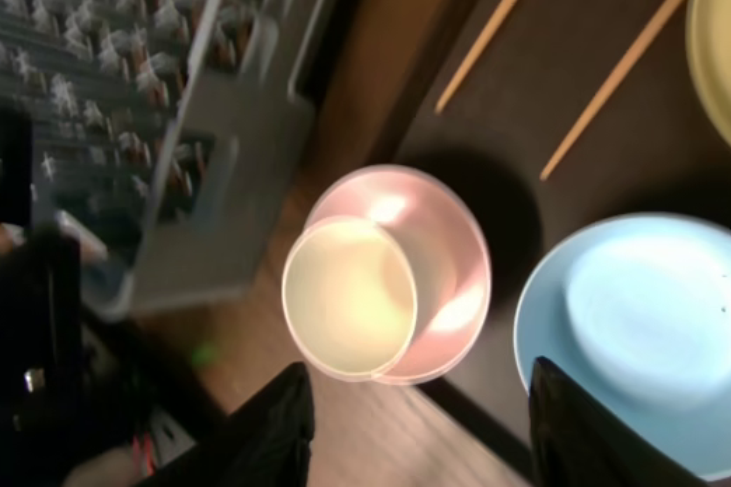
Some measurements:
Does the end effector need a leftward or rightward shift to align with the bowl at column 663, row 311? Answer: right
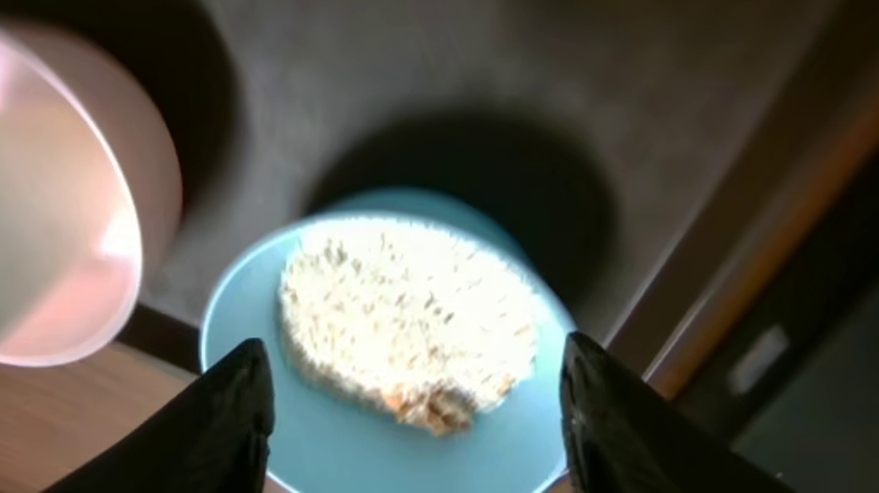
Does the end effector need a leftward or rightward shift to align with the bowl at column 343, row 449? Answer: left
